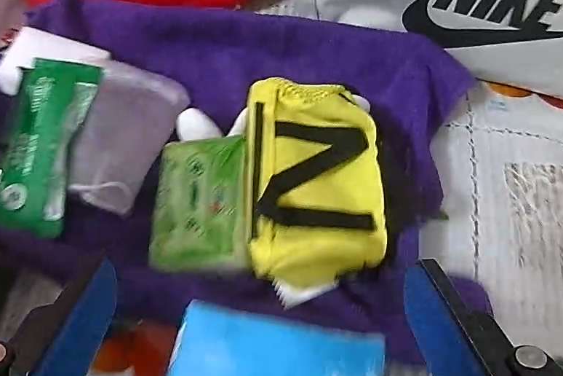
Tap the yellow pouch on its side nearest the green packet at 55,95. Does it scoot left or right as the camera sees it?

Right.

Rotate the picture so its left edge becomes the top. Is the yellow pouch now below or above the green packet at 55,95?

Below.

If paint floods the photo upward from the bottom, does the yellow pouch stay clear of it longer than the green packet at 55,95?

No.

